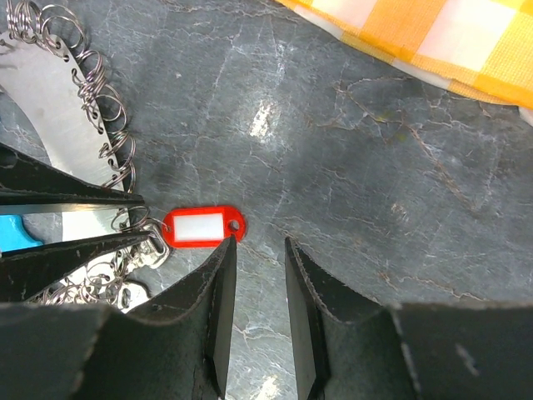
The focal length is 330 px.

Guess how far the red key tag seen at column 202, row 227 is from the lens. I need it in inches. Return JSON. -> {"result_in": 7}
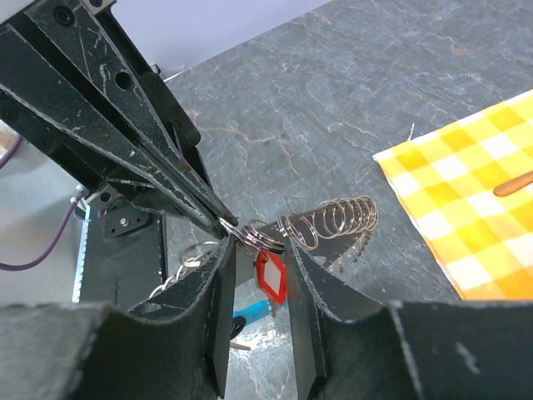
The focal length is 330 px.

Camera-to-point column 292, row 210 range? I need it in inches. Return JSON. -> {"result_in": 15}
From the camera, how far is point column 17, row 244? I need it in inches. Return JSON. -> {"result_in": 20}
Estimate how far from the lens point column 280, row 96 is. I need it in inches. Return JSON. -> {"result_in": 19}
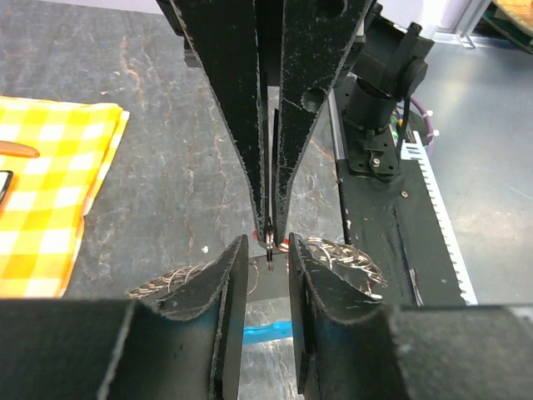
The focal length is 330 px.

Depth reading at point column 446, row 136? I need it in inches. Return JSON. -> {"result_in": 19}
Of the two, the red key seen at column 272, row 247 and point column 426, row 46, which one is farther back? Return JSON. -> {"result": "point column 426, row 46"}
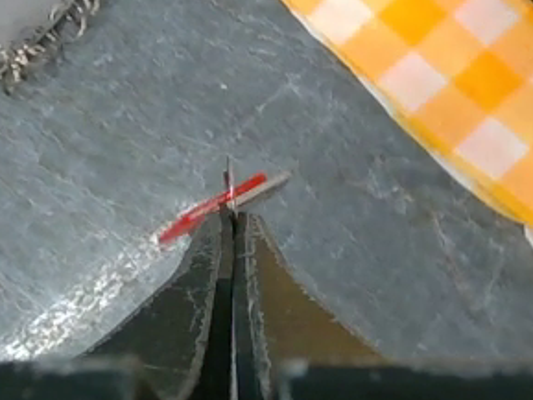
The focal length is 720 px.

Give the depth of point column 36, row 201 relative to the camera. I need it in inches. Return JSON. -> {"result_in": 14}
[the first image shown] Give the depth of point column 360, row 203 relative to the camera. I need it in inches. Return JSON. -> {"result_in": 6}
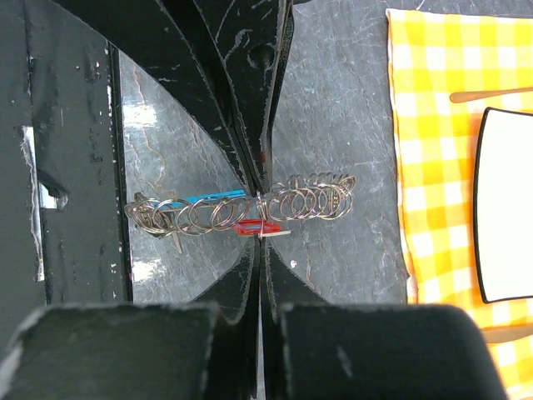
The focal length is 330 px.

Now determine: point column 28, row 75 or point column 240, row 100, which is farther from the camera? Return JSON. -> {"result": "point column 28, row 75"}
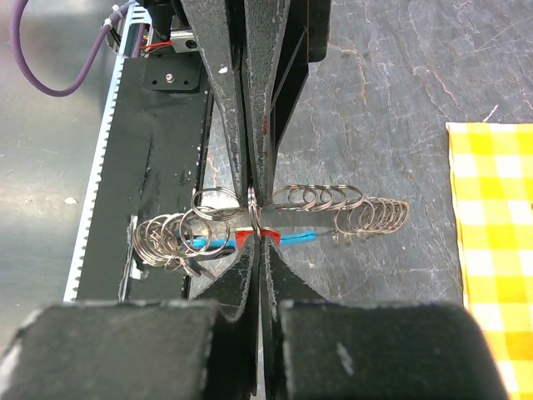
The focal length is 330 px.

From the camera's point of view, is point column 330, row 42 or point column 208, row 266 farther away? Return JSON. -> {"result": "point column 330, row 42"}
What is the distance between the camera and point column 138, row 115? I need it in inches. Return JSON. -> {"result_in": 16}
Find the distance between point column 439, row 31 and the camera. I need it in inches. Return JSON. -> {"result_in": 16}
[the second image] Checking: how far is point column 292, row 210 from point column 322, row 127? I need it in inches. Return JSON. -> {"result_in": 5}
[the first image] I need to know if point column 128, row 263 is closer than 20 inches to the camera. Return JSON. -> {"result": true}
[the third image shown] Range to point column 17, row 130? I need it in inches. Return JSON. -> {"result_in": 15}
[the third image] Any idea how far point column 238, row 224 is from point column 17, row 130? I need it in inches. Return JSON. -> {"result_in": 12}
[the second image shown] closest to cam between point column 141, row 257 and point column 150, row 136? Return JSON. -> {"result": "point column 150, row 136"}
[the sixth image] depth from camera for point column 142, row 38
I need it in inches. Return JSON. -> {"result_in": 17}
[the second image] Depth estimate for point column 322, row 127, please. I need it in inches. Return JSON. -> {"result_in": 17}
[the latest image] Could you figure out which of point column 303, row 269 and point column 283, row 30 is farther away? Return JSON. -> {"result": "point column 303, row 269"}
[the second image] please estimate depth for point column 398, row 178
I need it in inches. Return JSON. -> {"result_in": 13}
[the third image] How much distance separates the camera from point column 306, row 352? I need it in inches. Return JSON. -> {"result_in": 3}
